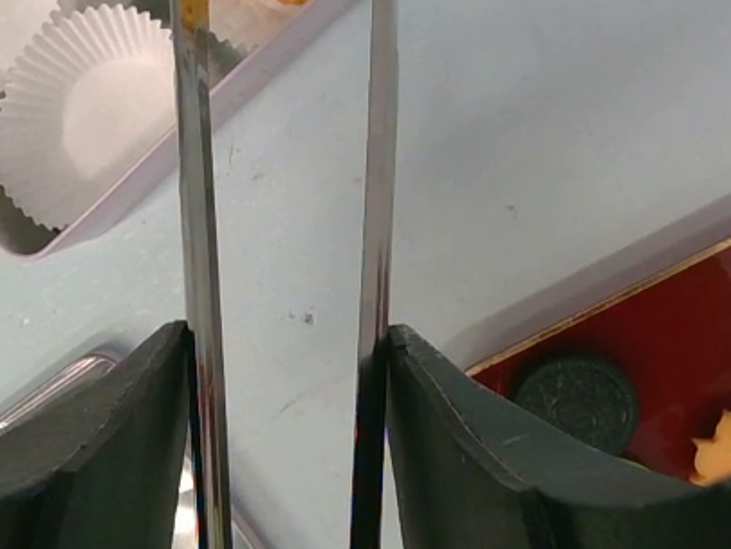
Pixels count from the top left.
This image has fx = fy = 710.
**If a marble started at the red tray seen at (677,333) and rolled straight toward the right edge of the photo, would it cross the photo's centre line?**
No

**If this photo were flipped left to right, which half would the part of the red tray seen at (677,333) appear in, left or right?**
Left

